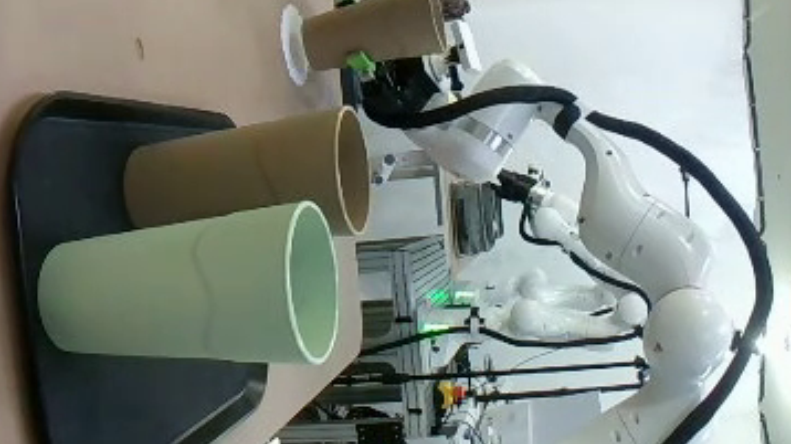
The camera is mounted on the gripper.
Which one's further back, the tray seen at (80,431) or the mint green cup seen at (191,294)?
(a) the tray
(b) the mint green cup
(a) the tray
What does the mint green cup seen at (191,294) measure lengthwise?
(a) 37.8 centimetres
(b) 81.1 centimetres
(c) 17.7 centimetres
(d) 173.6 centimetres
(c) 17.7 centimetres
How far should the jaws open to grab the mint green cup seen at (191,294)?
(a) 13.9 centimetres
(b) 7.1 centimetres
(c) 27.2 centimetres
(b) 7.1 centimetres
